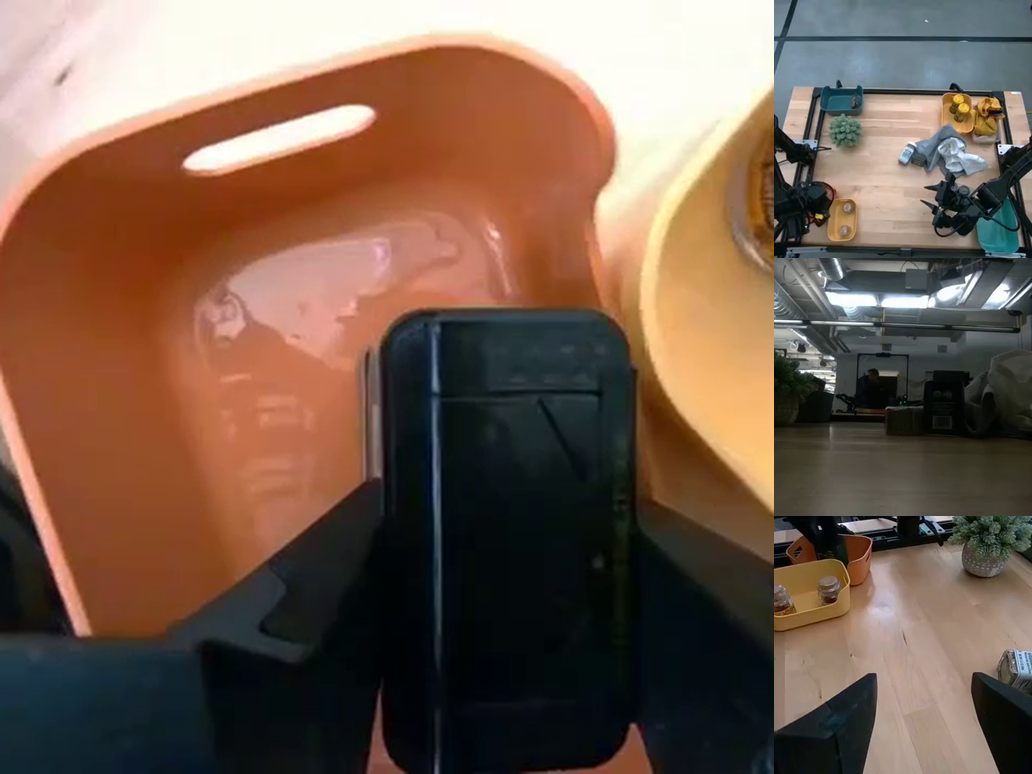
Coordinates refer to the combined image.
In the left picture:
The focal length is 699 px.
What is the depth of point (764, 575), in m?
0.072
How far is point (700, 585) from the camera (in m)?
0.070
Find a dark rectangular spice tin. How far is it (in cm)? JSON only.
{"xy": [503, 517], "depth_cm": 8.2}
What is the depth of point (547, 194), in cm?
13.5
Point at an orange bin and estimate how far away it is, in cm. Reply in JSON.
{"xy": [105, 323], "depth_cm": 14.1}
